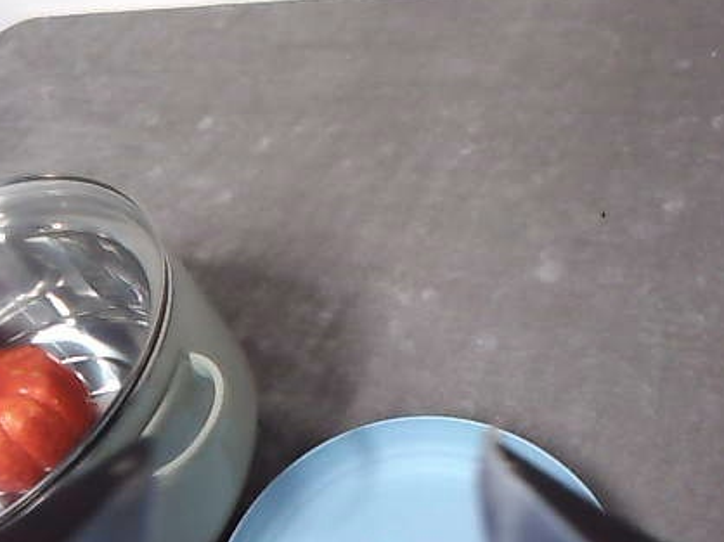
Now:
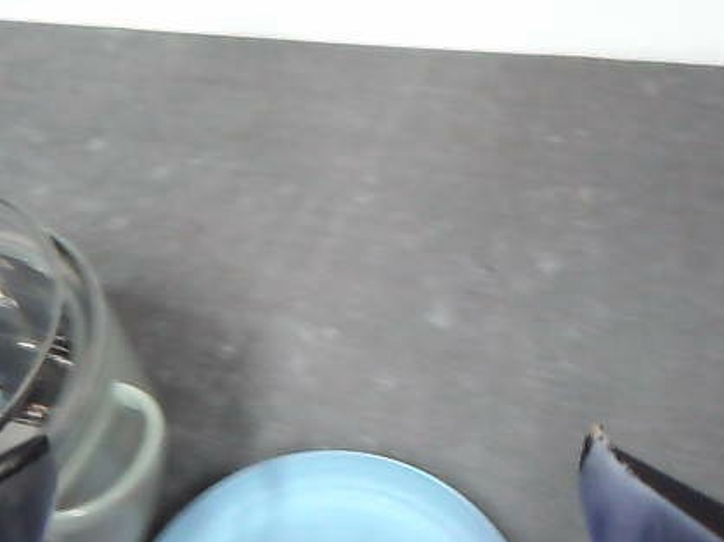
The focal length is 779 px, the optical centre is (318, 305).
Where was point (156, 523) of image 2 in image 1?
[252, 492]
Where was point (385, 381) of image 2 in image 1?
[484, 342]
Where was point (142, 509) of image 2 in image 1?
[236, 477]
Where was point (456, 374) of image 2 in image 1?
[562, 332]
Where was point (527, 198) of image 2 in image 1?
[649, 133]
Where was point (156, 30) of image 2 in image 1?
[264, 0]
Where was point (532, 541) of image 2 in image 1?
[643, 509]
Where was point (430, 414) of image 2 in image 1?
[532, 375]
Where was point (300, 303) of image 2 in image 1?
[398, 266]
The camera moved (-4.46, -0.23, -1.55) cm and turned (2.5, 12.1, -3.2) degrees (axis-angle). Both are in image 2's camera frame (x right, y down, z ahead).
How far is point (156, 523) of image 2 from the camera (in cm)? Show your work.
Match in image 1: (252, 492)
Lens distortion: small
With the camera's turn undone = (252, 492) rotated by (-2.5, -12.1, 3.2) degrees = (67, 528)
Parallax in x = 67 − 156 = -89 px
Pixels from centre = 67 − 318 = -251 px
Depth = (focal length × move right − pixels from centre × move ahead) / parallax = (779 × (-4.46) − (-251) × (-1.55)) / (-89) = (-3474.34 − 389.05) / (-89) = -3863.39 / (-89) = 43.4 cm
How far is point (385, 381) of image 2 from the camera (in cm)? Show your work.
Match in image 1: (484, 342)
Lens distortion: small
With the camera's turn undone = (484, 342) rotated by (-2.5, -12.1, 3.2) degrees = (314, 380)
Parallax in x = 314 − 385 = -71 px
Pixels from centre = 314 − 318 = -4 px
Depth = (focal length × move right − pixels from centre × move ahead) / parallax = (779 × (-4.46) − (-4) × (-1.55)) / (-71) = (-3474.34 − 6.2) / (-71) = -3480.54 / (-71) = 49.0 cm
